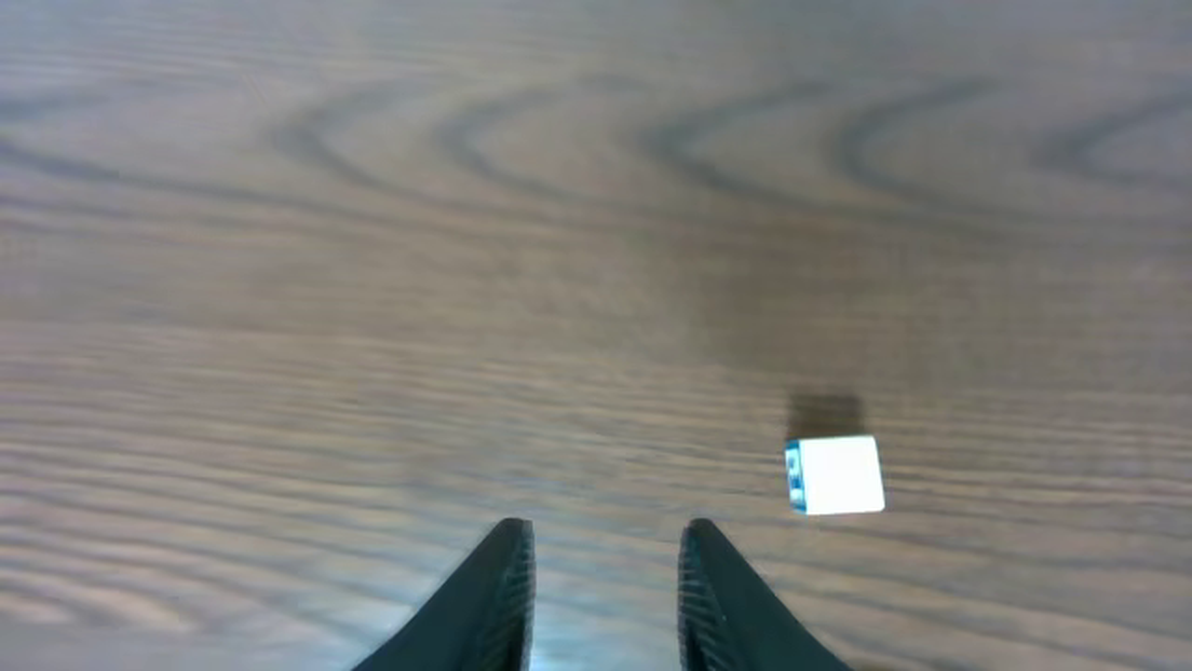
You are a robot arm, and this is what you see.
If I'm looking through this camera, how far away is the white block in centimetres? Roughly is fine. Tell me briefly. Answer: The white block lies at roughly 25 centimetres from the camera.
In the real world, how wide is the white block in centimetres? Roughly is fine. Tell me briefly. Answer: The width across the white block works out to 4 centimetres.
